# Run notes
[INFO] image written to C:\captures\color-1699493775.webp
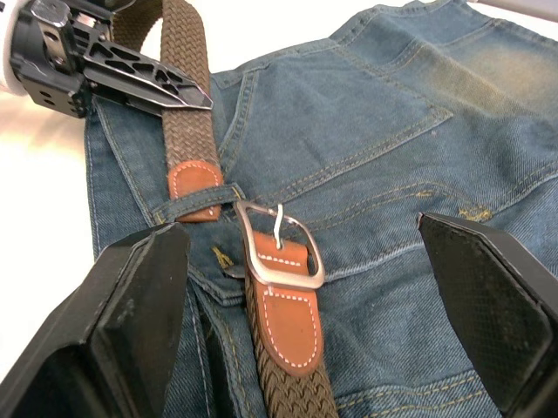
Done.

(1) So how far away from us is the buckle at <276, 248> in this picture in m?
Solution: 0.148
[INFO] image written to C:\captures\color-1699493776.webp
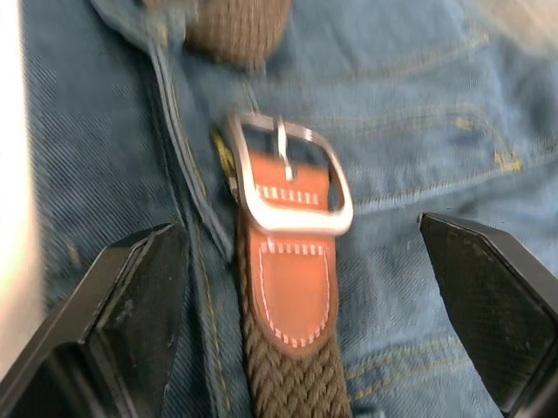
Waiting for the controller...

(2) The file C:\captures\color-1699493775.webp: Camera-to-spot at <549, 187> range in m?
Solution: 0.206
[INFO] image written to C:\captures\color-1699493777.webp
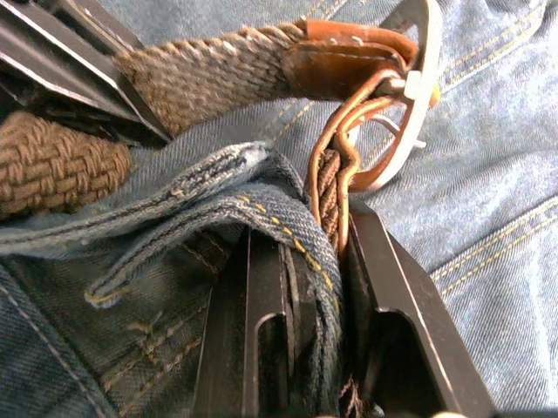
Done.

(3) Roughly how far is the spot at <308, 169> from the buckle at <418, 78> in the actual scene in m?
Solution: 0.030
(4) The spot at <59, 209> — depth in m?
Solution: 0.084
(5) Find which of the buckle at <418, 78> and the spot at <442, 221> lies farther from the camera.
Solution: spot at <442, 221>
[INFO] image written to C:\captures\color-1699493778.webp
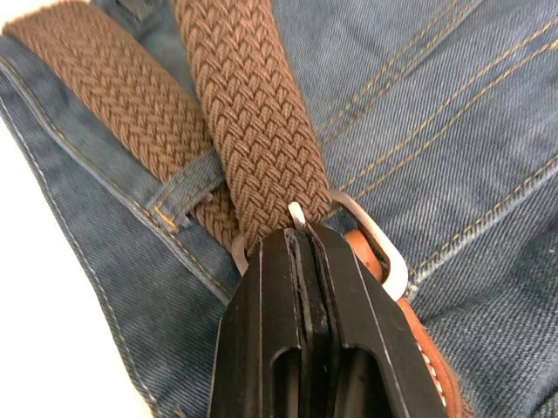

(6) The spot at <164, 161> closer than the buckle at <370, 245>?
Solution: no
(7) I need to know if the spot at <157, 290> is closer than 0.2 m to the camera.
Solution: yes
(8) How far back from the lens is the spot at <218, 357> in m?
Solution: 0.057
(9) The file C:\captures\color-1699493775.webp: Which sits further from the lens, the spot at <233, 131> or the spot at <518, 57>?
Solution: spot at <518, 57>
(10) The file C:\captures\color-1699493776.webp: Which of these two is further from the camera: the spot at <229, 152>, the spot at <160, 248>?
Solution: spot at <229, 152>
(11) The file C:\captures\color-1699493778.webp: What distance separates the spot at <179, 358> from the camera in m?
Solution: 0.100
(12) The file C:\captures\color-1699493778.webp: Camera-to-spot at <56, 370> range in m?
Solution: 0.112
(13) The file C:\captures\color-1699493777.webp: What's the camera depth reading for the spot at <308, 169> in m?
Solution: 0.071
